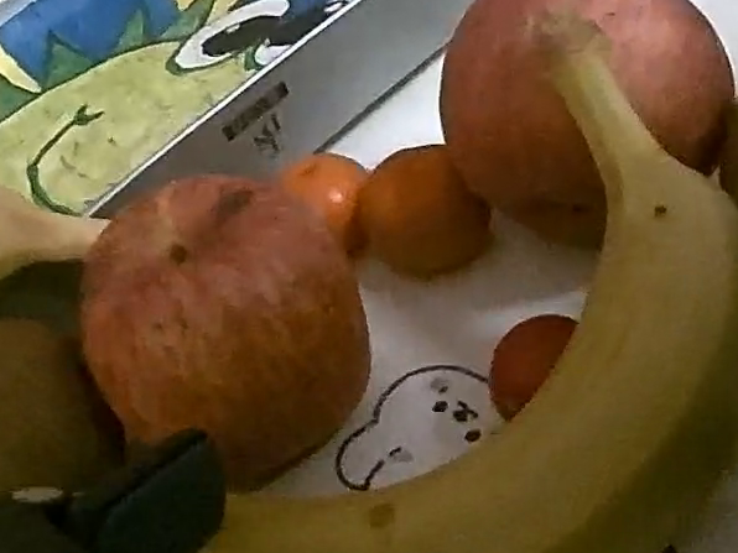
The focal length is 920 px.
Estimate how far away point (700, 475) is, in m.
0.146
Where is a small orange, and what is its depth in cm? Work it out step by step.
Pixel: (426, 227)
Edges: (382, 162), (457, 267)
Span in the image = sqrt((457 - 382)^2 + (267 - 162)^2) = 129 px
Physical span ≈ 3.3 cm
Depth = focal length * physical span / span in the image = 920 * 3.3 / 129 = 23.5 cm
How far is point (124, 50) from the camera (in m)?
0.391
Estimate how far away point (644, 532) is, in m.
0.143
